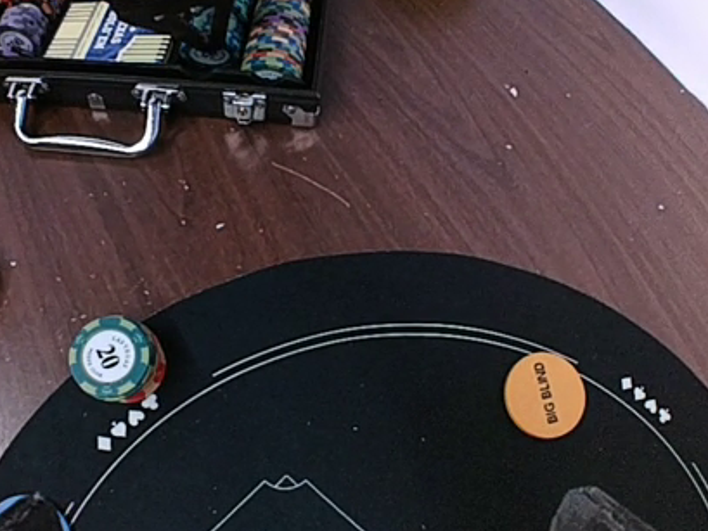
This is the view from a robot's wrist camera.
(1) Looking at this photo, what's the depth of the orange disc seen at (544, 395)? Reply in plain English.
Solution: The camera sees the orange disc seen at (544, 395) at a depth of 12.1 in.
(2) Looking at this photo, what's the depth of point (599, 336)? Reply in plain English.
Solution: The camera sees point (599, 336) at a depth of 13.0 in.
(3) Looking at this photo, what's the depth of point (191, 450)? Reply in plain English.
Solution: The camera sees point (191, 450) at a depth of 10.7 in.
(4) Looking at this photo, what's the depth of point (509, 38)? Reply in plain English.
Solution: The camera sees point (509, 38) at a depth of 17.4 in.
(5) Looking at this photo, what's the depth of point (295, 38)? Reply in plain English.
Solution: The camera sees point (295, 38) at a depth of 13.8 in.
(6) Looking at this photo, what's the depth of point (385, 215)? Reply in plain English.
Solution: The camera sees point (385, 215) at a depth of 13.8 in.
